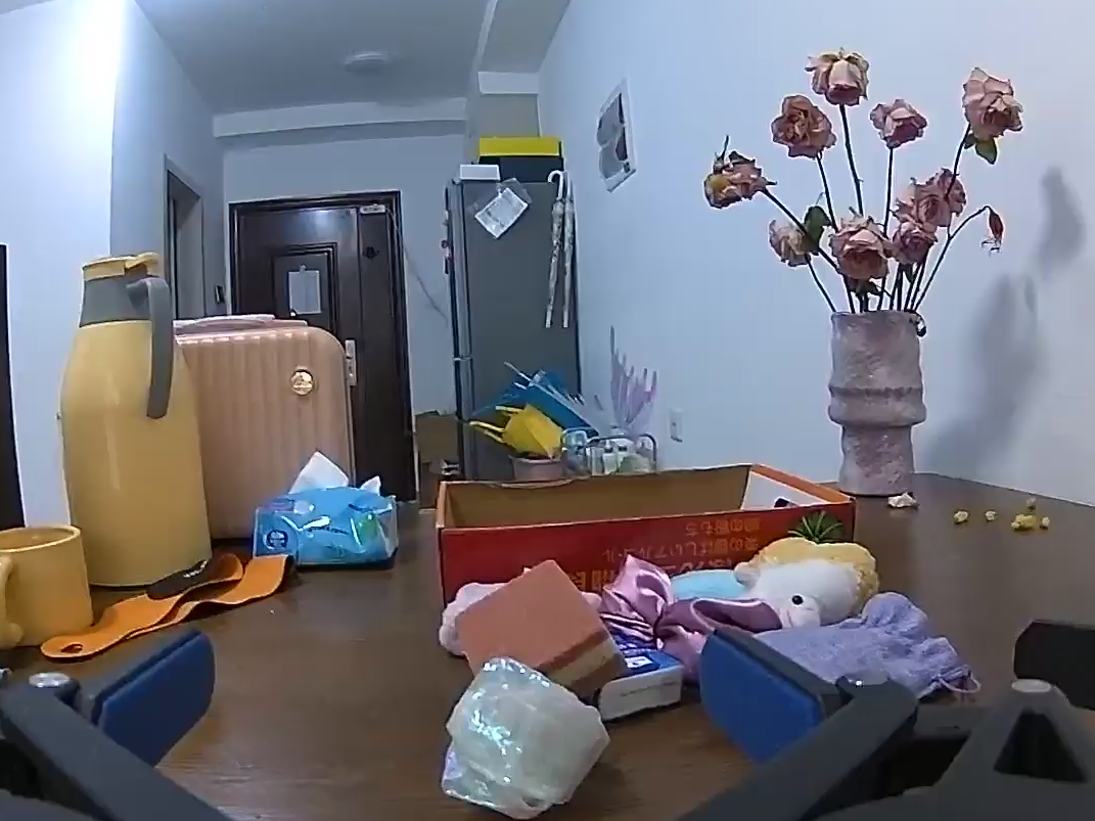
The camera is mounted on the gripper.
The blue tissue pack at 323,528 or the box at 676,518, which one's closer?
The box
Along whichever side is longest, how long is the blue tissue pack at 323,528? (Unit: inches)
5.3in
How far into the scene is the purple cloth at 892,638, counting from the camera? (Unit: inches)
14.1in
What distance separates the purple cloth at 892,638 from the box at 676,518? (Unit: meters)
0.204m
